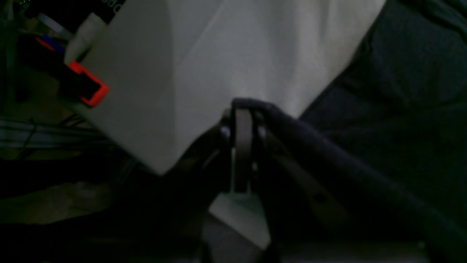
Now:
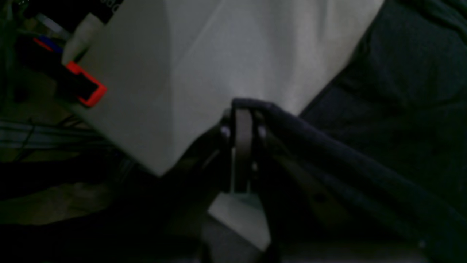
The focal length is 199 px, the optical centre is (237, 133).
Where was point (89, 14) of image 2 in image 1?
[92, 13]
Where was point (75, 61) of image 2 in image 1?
[77, 61]
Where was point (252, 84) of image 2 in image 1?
[254, 84]
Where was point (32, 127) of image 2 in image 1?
[33, 126]
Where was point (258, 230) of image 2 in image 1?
[260, 229]
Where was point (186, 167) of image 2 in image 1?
on the gripper
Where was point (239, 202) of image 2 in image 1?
[241, 202]
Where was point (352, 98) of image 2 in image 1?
[354, 98]
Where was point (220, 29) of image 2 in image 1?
[223, 29]
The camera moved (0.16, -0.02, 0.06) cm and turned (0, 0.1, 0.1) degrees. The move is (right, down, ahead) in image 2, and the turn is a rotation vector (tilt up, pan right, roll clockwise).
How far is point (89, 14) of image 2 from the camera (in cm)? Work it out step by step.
In image 1: (92, 13)
Lens distortion: small
With the camera's turn undone = (92, 13) rotated by (0, -0.1, -0.1) degrees = (91, 13)
Shift in x = 91 − 89 = 2 px, too small to triangulate
Depth ≈ 25.7 cm
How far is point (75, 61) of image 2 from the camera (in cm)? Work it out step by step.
In image 1: (77, 61)
Lens distortion: small
With the camera's turn undone = (77, 61) rotated by (0, -0.1, -0.1) degrees = (76, 61)
Shift in x = 76 − 75 = 1 px, too small to triangulate
Depth ≈ 24.0 cm
